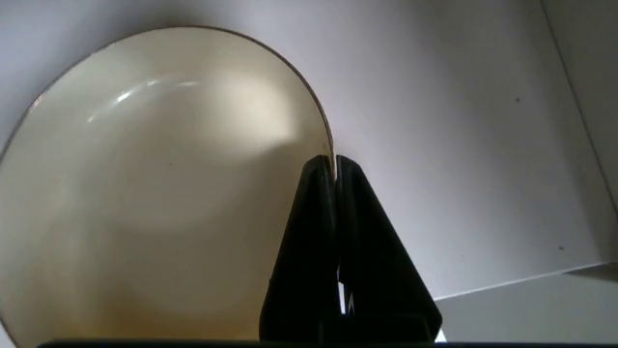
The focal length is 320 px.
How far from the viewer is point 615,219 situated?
169 mm
